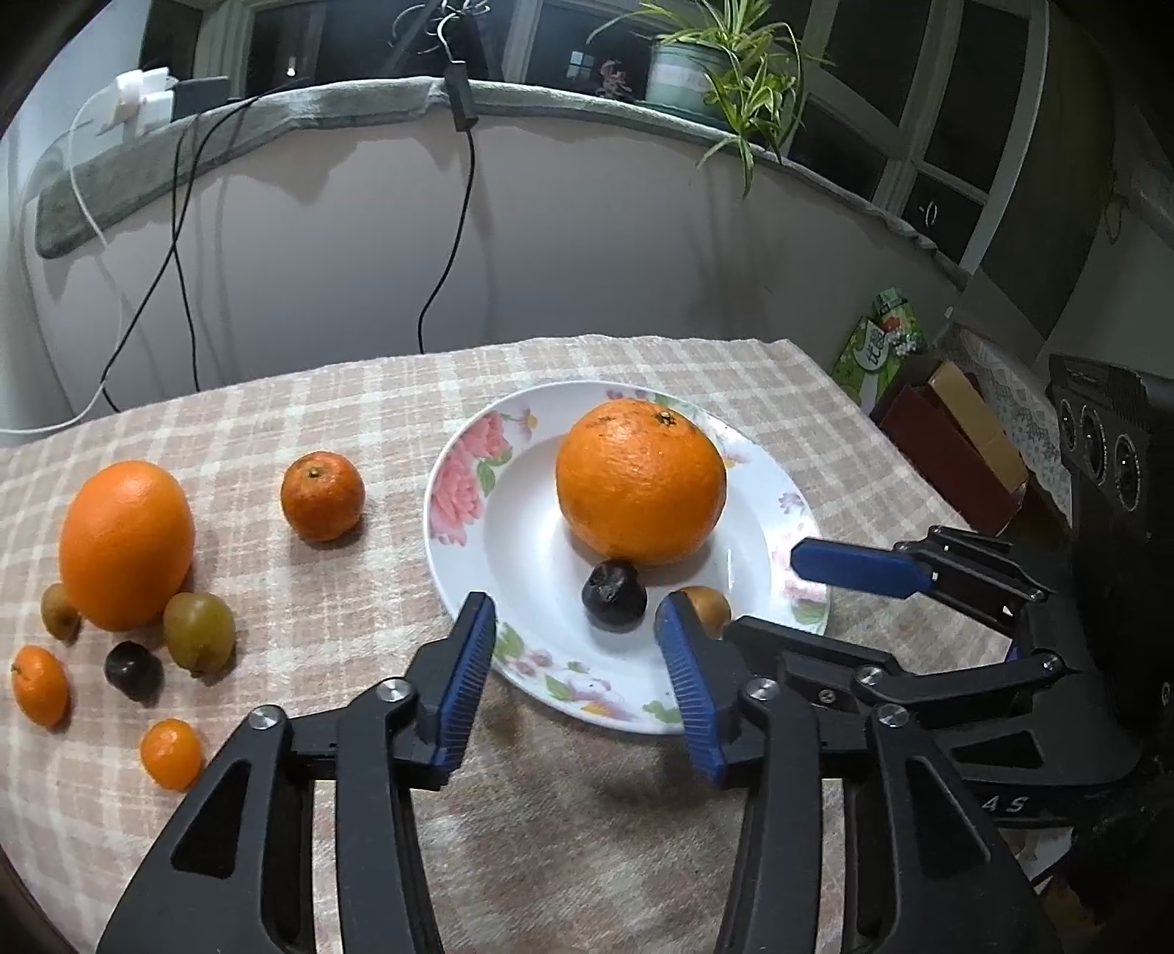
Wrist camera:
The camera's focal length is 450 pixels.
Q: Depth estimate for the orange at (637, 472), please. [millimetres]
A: ~161 millimetres.
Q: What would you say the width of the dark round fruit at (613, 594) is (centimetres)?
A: ~2.2 centimetres.
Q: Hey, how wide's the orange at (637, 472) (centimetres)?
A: ~6.9 centimetres.
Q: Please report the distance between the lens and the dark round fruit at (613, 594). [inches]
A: ~6.5 inches.
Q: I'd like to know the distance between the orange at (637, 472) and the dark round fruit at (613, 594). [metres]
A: ~0.046 metres.
